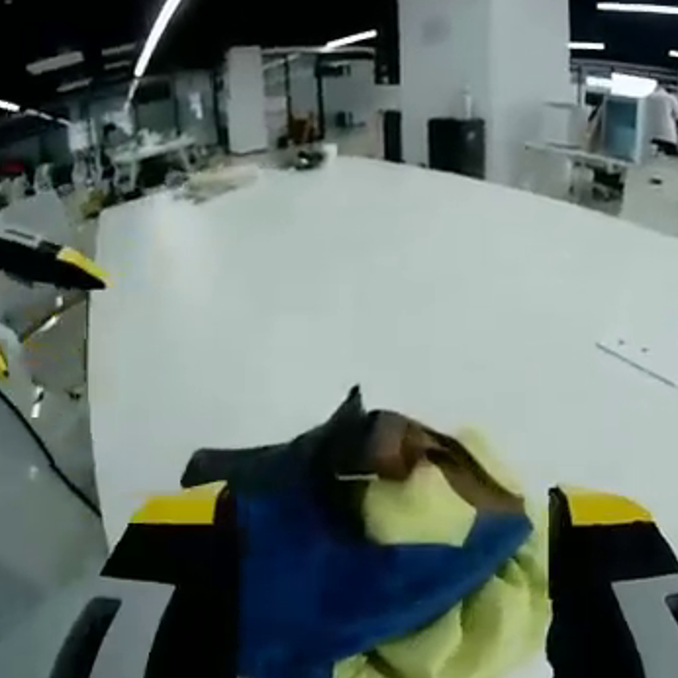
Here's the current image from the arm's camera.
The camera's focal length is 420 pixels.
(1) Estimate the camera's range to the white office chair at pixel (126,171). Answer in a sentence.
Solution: Seen from the camera, the white office chair at pixel (126,171) lies at a depth of 451.8 centimetres.
